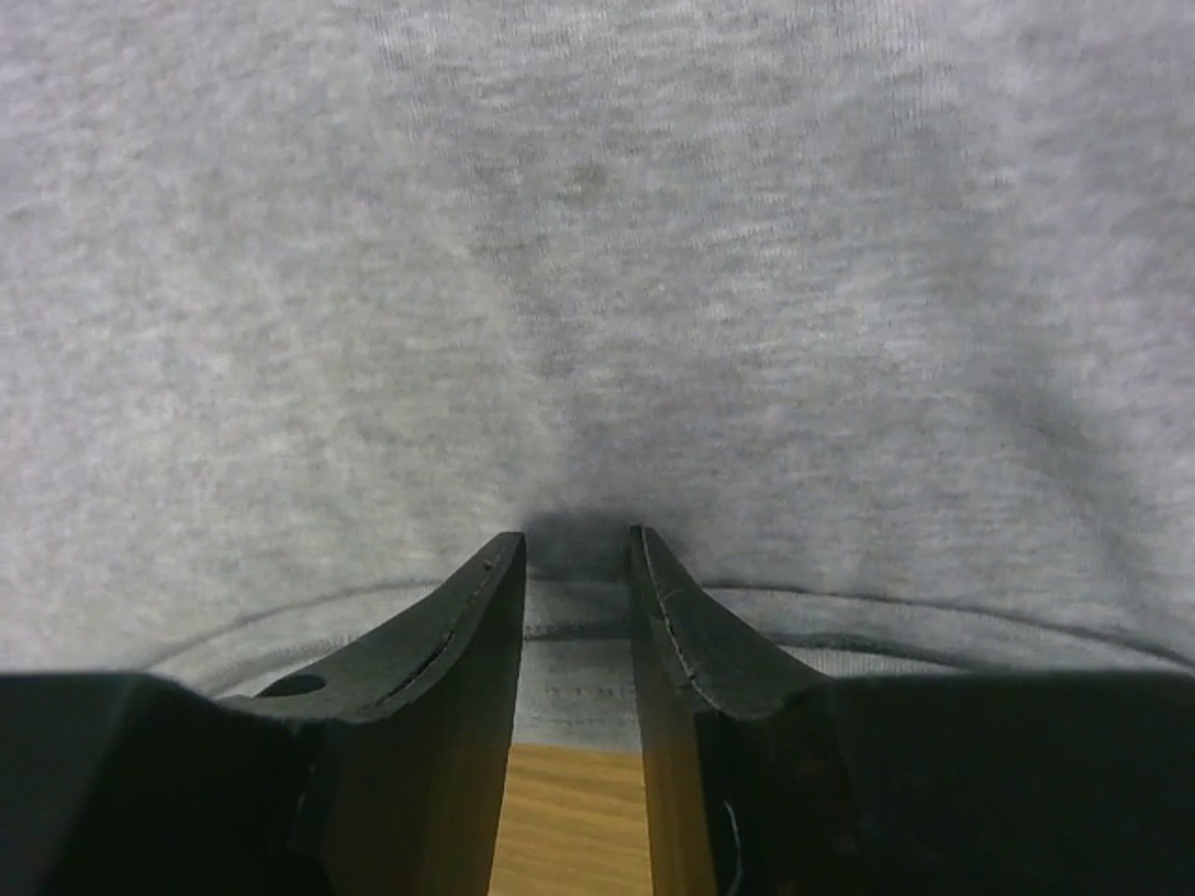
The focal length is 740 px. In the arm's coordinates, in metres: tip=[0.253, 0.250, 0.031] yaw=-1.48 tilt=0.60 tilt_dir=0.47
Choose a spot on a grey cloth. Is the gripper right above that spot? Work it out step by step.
Grey cloth: pixel (811, 288)
Spot straight below the gripper: (583, 536)
Offset right in the picture ≈ 0.043 m
Offset up in the picture ≈ 0.052 m
Picture right, in the arm's axes = (cos(yaw), sin(yaw)) = (cos(-1.48), sin(-1.48)) = (0.091, -0.996)
Picture up, in the arm's axes = (-sin(yaw), cos(yaw)) = (0.996, 0.091)
Move = offset right × picture right + offset up × picture up = 0.043 × (0.091, -0.996) + 0.052 × (0.996, 0.091) = (0.056, -0.038) m
Target = tip + move = (0.253, 0.250) + (0.056, -0.038) = (0.309, 0.212) m
Length of the move = √(0.056² + (-0.038)²) = 0.068 m
Lined up (within 0.02 m)? 0.068 ≥ 0.02, so no
